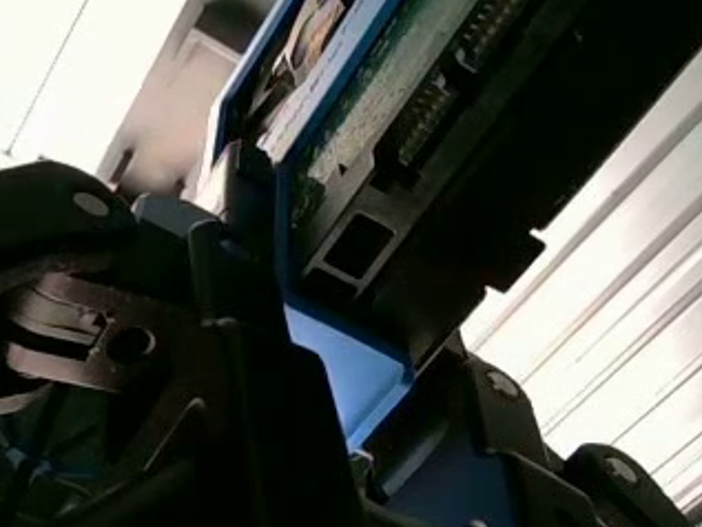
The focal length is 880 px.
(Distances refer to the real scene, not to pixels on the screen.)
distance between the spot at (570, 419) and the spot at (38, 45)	39.3 cm
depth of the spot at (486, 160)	11.9 cm
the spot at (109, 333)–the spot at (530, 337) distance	45.8 cm
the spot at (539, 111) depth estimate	11.6 cm
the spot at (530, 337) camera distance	54.7 cm
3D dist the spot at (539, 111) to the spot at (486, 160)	0.9 cm
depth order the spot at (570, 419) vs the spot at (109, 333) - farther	The spot at (570, 419)
